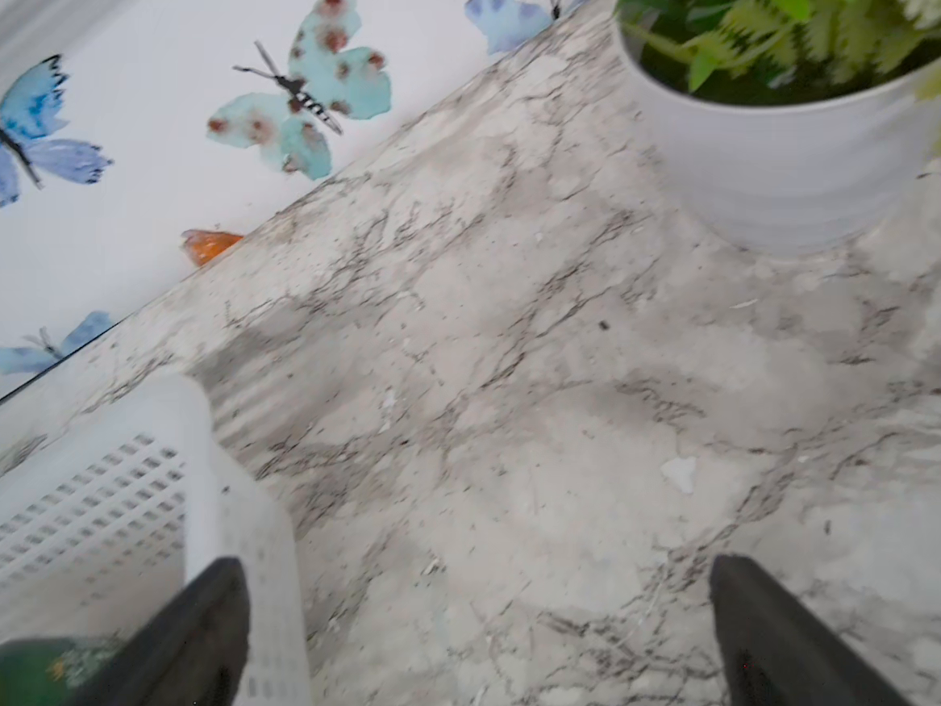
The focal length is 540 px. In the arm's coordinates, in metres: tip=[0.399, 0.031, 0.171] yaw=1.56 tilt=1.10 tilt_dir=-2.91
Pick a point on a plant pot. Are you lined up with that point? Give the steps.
Plant pot: pixel (778, 165)
Where the gripper would land, going straight down: (643, 640)
Gap right in the image ≈ 0.085 m
Gap up in the image ≈ 0.127 m
Image right, in the arm's axes = (cos(yaw), sin(yaw)) = (cos(1.56), sin(1.56)) = (0.011, 1.000)
Image up, in the arm's axes = (-sin(yaw), cos(yaw)) = (-1.000, 0.011)
Move = gap right × image right + gap up × image up = 0.085 × (0.011, 1.000) + 0.127 × (-1.000, 0.011) = (-0.126, 0.086) m
Target = tip + move = (0.399, 0.031) + (-0.126, 0.086) = (0.273, 0.117) m
Distance to move = √((-0.126)² + 0.086²) = 0.153 m
Lined up (within 0.02 m)? 0.153 ≥ 0.02, so no
